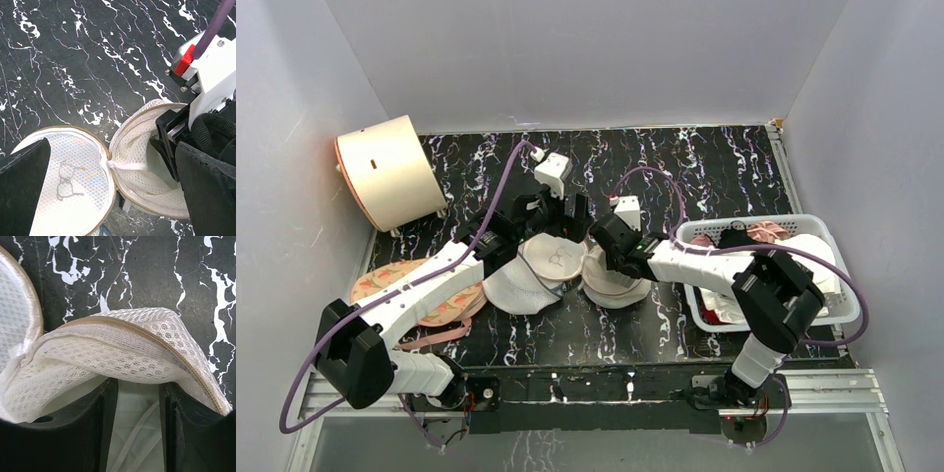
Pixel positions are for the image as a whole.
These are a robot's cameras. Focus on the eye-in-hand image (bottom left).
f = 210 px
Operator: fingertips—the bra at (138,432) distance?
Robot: Estimated at 6.0 centimeters.
